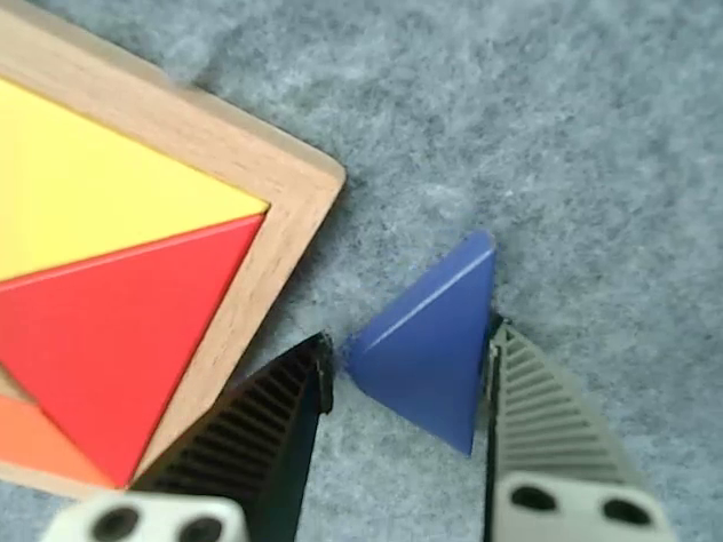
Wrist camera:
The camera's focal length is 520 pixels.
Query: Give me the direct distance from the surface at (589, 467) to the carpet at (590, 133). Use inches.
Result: 2.3 inches
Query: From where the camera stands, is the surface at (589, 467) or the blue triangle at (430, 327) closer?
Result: the surface at (589, 467)
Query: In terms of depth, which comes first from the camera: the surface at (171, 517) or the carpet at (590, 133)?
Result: the surface at (171, 517)
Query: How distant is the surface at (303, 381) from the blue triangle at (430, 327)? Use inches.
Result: 1.2 inches
